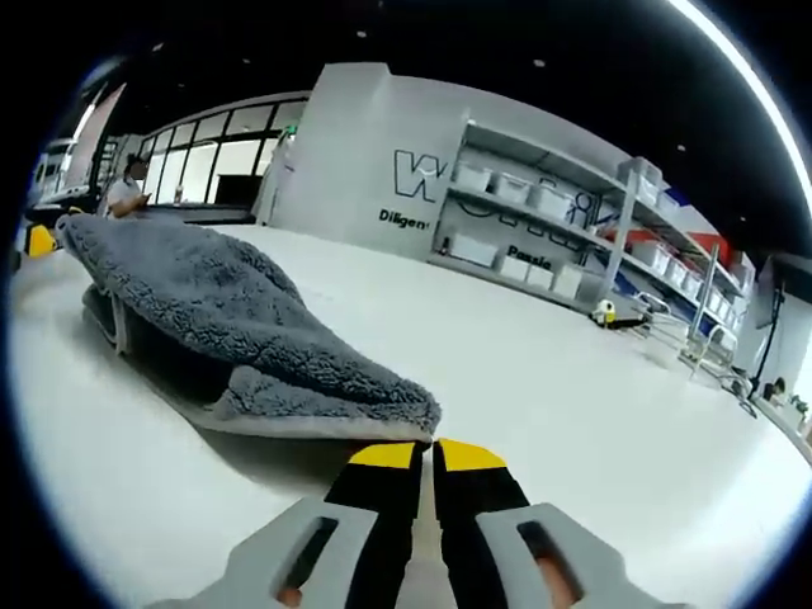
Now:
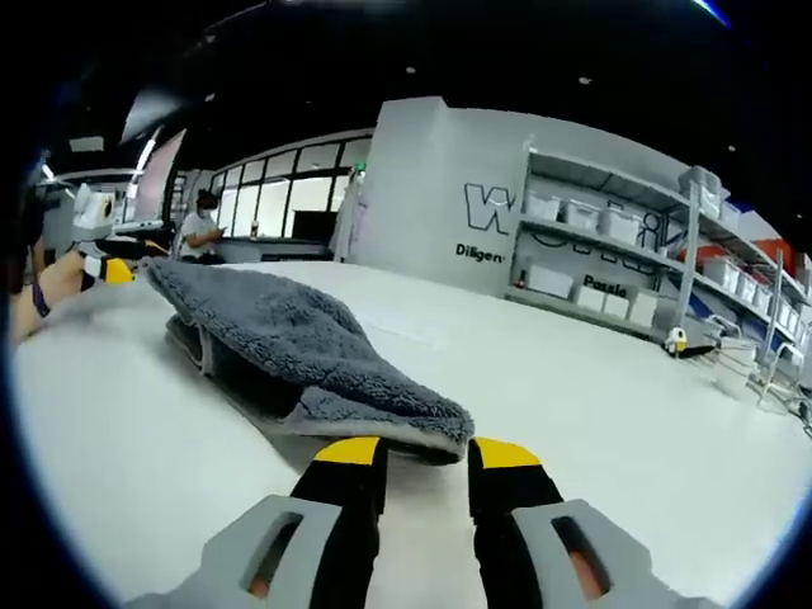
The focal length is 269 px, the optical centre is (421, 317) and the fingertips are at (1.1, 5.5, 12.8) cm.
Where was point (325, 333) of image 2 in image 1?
[255, 294]
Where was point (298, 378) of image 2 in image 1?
[226, 355]
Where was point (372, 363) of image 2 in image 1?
[313, 332]
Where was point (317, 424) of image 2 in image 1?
[254, 421]
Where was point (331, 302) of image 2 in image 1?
[262, 256]
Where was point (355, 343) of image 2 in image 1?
[292, 305]
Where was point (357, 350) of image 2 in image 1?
[294, 314]
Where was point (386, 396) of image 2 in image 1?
[335, 379]
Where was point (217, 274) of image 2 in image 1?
[135, 229]
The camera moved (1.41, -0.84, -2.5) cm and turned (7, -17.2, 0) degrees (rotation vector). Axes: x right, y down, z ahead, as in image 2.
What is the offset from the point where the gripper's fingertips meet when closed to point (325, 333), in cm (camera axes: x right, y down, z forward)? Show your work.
Match in image 1: (255, 294)
Lens distortion: too large to triangulate
Depth ~ 17.9 cm
Right of the camera ~ -6.7 cm
Down from the camera ~ 1.1 cm
Offset = (right, down, depth) - fingertips = (-6.7, 1.1, 17.9) - (1.1, 5.5, 12.8) = (-7.8, -4.4, 5.1) cm
Between the fingers? no
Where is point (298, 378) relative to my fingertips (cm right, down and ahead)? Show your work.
Match in image 1: (226, 355)
Lens distortion: too large to triangulate
Depth ~ 14.0 cm
Right of the camera ~ -7.0 cm
Down from the camera ~ 3.5 cm
Offset = (right, down, depth) - fingertips = (-7.0, 3.5, 14.0) - (1.1, 5.5, 12.8) = (-8.1, -2.0, 1.2) cm
Between the fingers? no
